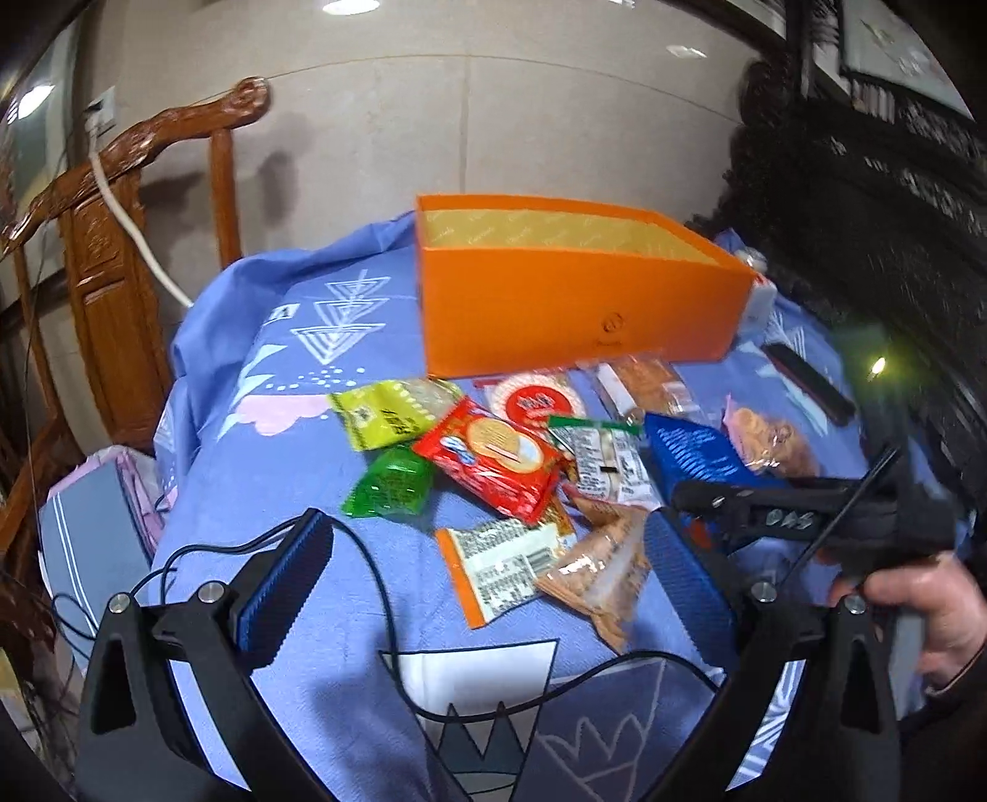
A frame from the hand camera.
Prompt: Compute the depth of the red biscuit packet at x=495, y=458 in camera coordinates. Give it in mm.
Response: 211 millimetres

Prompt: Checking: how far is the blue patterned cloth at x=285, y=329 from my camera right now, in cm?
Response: 37.8 centimetres

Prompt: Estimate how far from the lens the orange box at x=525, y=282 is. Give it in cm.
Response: 27.1 centimetres

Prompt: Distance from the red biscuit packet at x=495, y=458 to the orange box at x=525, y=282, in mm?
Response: 136 millimetres

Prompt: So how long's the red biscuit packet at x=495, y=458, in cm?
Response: 7.7 centimetres

